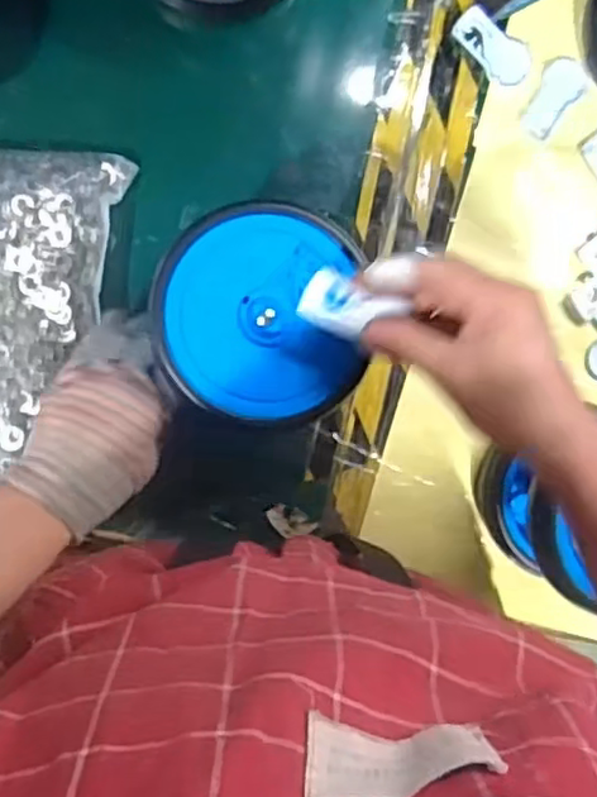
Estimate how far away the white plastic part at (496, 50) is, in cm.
57.0
